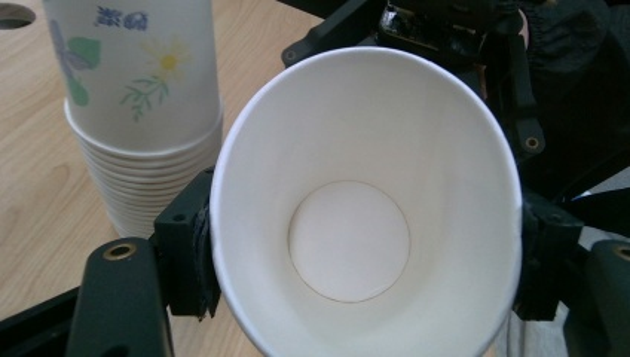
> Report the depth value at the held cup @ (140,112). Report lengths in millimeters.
130 mm
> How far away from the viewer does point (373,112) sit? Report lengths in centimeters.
9.2 cm
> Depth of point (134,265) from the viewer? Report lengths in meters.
0.060 m
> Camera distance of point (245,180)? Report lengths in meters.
0.082 m
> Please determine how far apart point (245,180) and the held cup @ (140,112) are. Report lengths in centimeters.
7.7 cm
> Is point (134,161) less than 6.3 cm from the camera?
no
